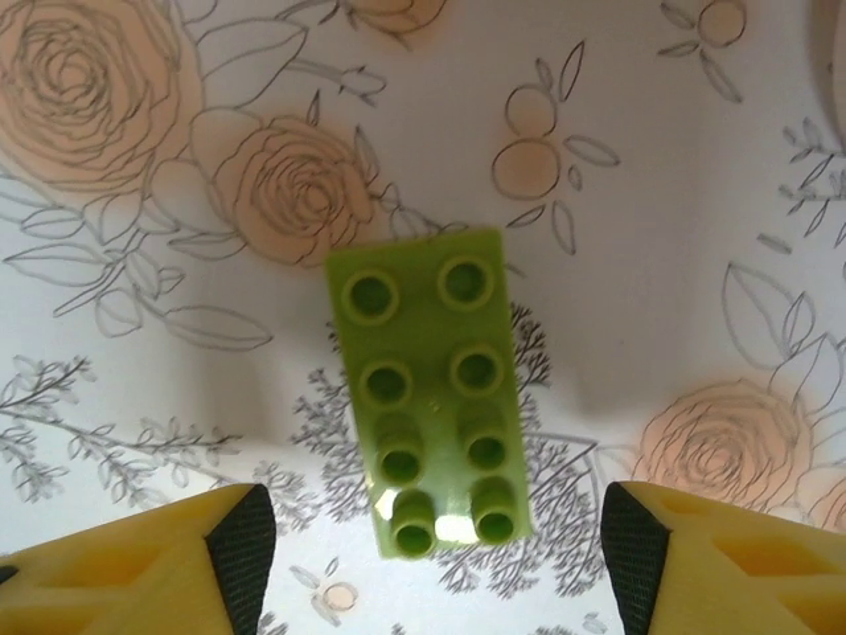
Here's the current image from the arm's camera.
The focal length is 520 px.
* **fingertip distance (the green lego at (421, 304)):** 0.04 m
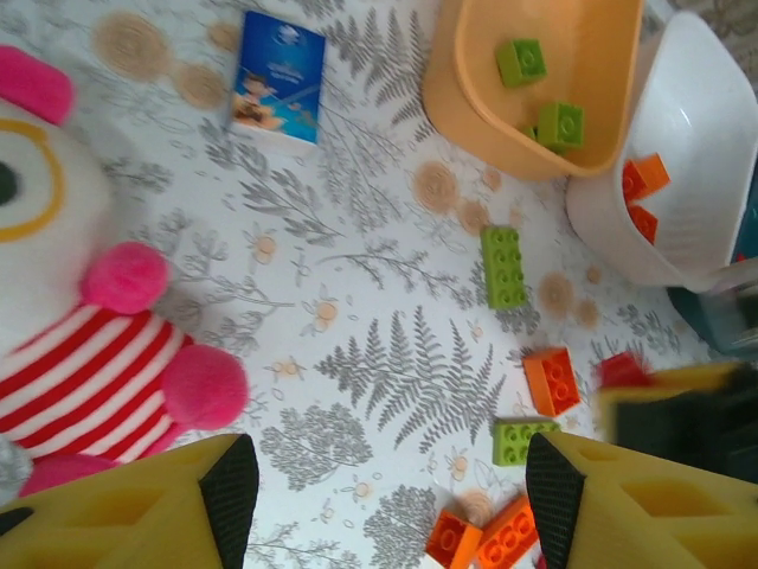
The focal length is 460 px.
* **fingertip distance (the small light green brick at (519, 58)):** 0.37 m
